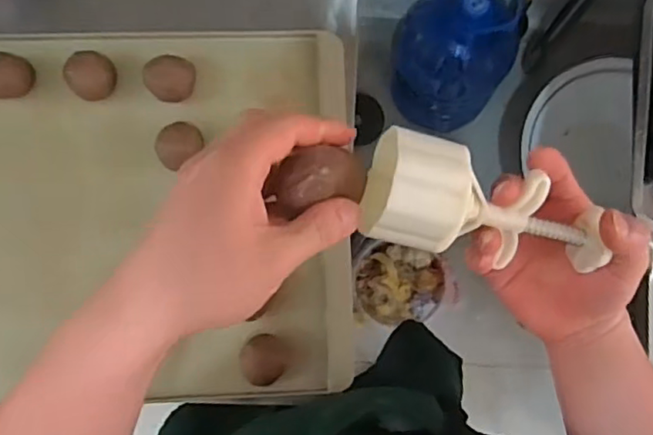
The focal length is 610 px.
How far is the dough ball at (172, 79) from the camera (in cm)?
64.4
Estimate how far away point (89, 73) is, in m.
0.618
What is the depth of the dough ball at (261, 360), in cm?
61.8
